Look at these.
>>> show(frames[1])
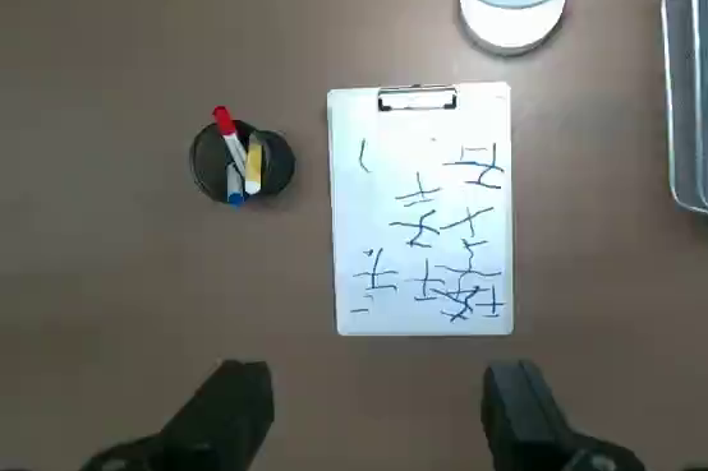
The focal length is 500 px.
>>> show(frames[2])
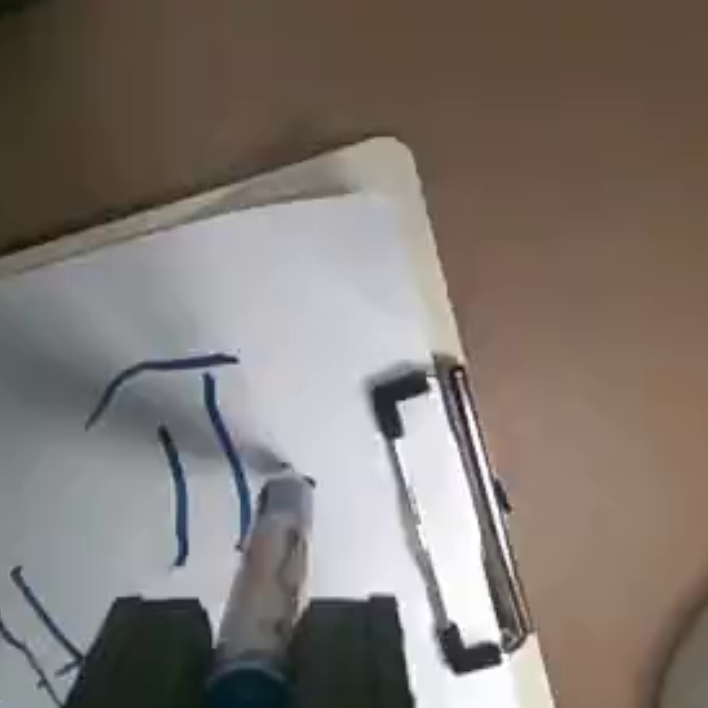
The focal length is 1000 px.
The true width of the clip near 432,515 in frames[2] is 30 millimeters.
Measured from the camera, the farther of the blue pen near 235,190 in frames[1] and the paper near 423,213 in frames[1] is the paper.
